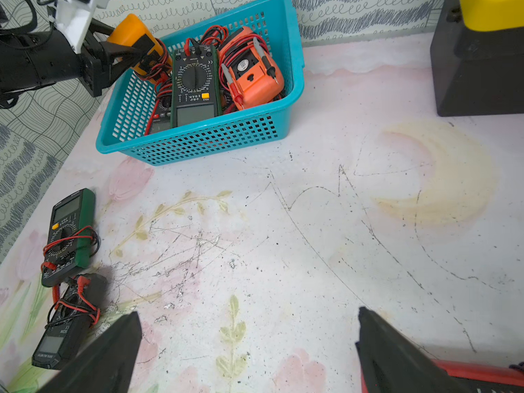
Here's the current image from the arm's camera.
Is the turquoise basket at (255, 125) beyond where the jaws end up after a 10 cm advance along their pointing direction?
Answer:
Yep
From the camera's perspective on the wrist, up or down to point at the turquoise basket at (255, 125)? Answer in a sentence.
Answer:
Camera frame says up.
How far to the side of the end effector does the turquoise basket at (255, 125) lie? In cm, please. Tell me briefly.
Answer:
Just about 1.4 cm to the right.
